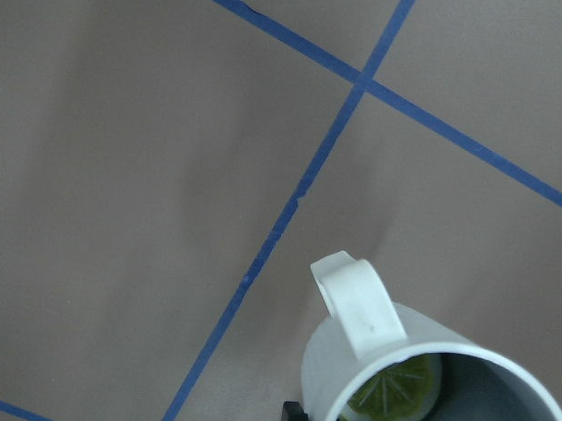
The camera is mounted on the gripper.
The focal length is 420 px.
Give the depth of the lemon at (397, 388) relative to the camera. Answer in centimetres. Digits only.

19.2

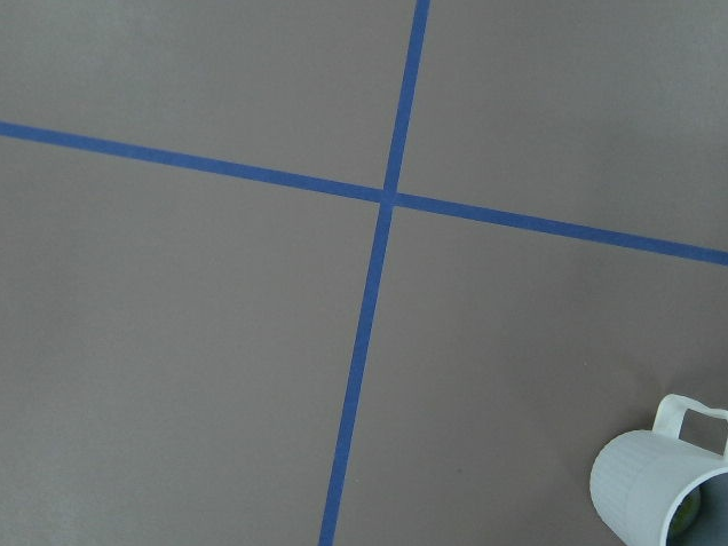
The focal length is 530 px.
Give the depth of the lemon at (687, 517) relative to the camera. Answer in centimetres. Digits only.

35.0

